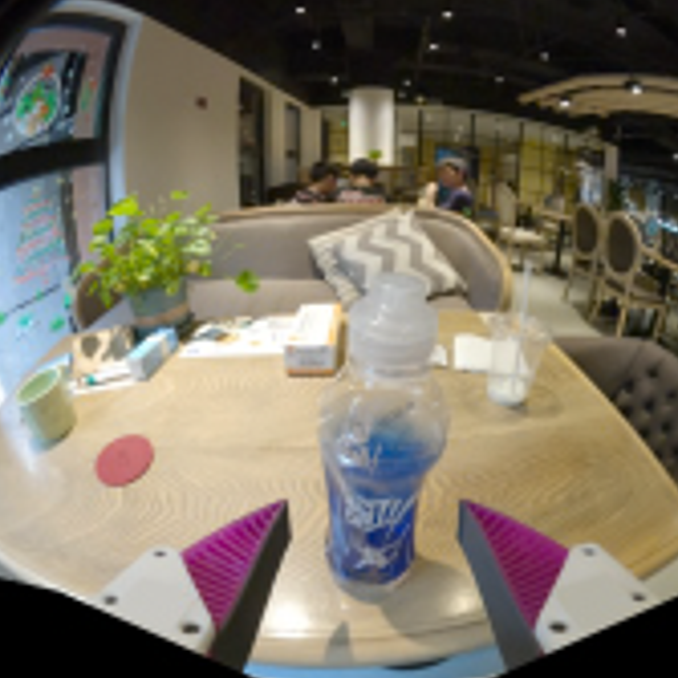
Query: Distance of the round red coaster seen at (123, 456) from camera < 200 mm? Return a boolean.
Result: False
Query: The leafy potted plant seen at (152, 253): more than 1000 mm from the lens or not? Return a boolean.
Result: False
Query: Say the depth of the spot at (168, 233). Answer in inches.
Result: 22.8 in.
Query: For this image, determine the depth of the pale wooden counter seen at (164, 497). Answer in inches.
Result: 12.8 in.
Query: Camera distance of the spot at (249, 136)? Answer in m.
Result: 3.823 m.
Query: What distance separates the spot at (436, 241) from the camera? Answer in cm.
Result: 146.3 cm.
